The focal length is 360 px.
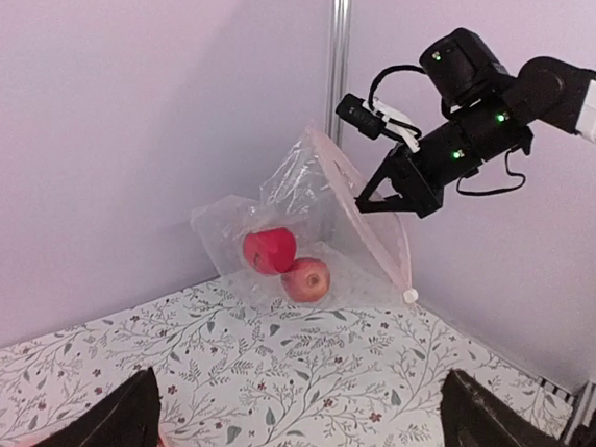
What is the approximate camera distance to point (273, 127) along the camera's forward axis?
0.73 meters

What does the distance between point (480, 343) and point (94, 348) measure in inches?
28.29

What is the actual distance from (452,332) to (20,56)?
88.7 centimetres

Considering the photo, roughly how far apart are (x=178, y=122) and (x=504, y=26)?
1.958 feet

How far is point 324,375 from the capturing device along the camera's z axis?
0.54 m

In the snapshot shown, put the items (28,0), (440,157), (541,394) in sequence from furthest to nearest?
(541,394), (28,0), (440,157)

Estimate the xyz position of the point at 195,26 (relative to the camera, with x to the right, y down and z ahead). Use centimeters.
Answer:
(-18.1, -34.4, 54.0)

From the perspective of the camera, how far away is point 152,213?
0.63 meters

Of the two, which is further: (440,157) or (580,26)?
(580,26)

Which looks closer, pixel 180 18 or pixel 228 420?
pixel 228 420

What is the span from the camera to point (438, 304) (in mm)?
730

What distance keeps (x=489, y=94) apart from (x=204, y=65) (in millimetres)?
488

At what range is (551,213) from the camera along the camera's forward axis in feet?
1.61

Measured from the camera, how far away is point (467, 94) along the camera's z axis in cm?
28.2

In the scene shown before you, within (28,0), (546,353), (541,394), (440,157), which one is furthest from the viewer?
(546,353)

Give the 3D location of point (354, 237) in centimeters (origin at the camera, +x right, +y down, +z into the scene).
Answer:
(6.8, 1.6, 42.0)

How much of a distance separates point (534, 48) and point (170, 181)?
68.0cm

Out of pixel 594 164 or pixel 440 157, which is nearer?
pixel 440 157

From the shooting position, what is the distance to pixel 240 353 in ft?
1.89

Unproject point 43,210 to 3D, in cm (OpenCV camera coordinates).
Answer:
(-42.9, -1.8, 49.3)

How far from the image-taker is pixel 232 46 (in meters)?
0.60

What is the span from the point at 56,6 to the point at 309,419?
0.73m

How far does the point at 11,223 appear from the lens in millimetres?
461
